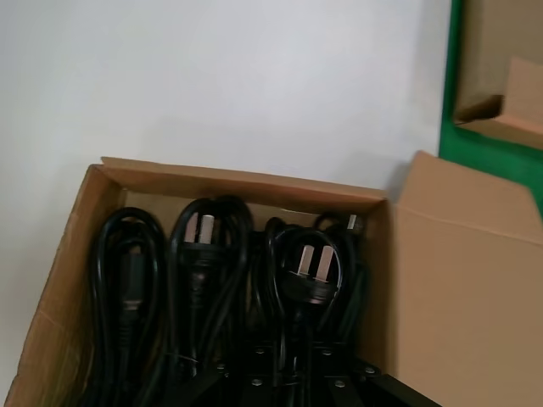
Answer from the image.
Camera distance of the point at (131, 133)?
=> 25.1 centimetres.
What's the depth of the point at (362, 181) in this frame?
=> 25.5 centimetres.
From where this photo was taken, how far away is the point at (85, 121)?
=> 25.0 centimetres.
Could you estimate how far the point at (327, 53) is from the camera?
=> 27.9 centimetres.
Estimate the camera's range to the point at (277, 37).
=> 27.7 centimetres.
Check whether the distance from the camera to the point at (281, 74) exceeds 19 centimetres. Reply YES or NO.
=> YES.
What's the depth to the point at (221, 164)?
=> 24.8 centimetres.
